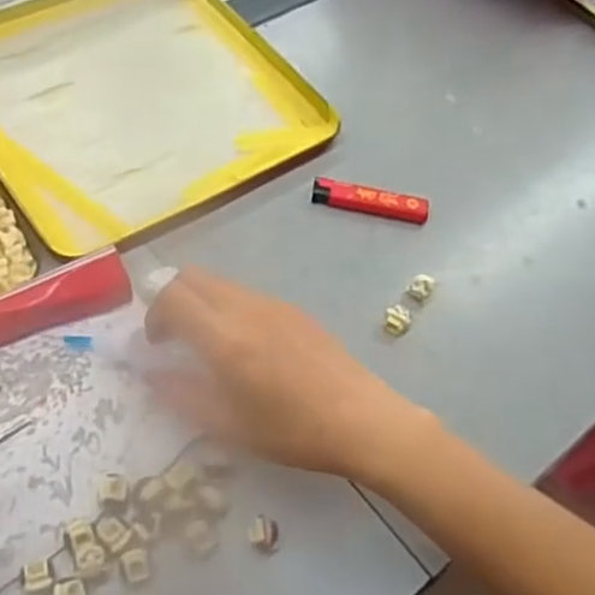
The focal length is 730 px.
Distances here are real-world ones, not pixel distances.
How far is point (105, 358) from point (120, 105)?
0.208 meters

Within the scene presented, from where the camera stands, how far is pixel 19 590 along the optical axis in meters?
0.345

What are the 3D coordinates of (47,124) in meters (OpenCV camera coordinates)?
(-0.181, -0.125, 0.498)

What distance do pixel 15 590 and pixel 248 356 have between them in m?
0.158

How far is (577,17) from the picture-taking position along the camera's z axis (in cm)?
67.0

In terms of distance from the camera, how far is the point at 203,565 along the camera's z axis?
0.367 metres

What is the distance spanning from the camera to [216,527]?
14.72 inches

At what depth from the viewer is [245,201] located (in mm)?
486

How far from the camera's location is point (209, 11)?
1.884 ft

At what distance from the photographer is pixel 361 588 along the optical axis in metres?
0.383

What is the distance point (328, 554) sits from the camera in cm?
38.5

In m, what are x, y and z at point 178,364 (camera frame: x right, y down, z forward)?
(-0.068, 0.036, 0.400)

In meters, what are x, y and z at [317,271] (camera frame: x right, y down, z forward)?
(0.011, -0.020, 0.509)

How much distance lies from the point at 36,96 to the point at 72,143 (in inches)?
2.10

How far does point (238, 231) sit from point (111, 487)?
191 mm

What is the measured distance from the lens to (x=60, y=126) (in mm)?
501
